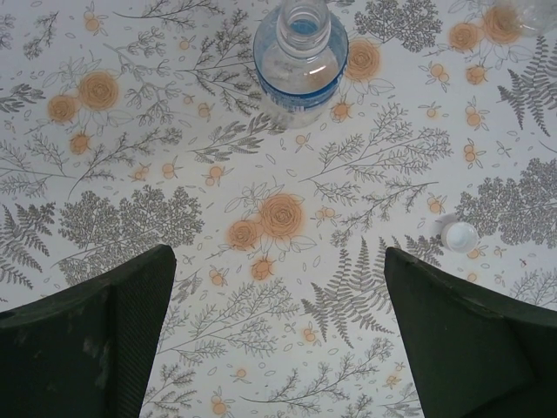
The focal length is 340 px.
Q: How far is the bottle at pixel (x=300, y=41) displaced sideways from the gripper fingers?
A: Right by 0.5in
